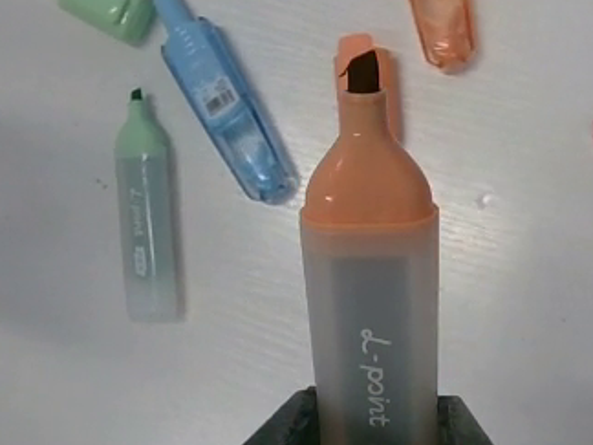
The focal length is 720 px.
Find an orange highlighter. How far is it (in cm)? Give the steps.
Position in the image: (366, 215)
Edge pixels: (308, 303), (436, 303)
Size in pixels = 436 - 308 = 128 px
Actual size: about 2.2 cm
Depth = focal length * actual size / size in pixels = 720 * 2.2 / 128 = 12.4 cm
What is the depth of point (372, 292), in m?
0.120
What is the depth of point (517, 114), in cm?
29.0
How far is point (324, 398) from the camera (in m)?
0.134
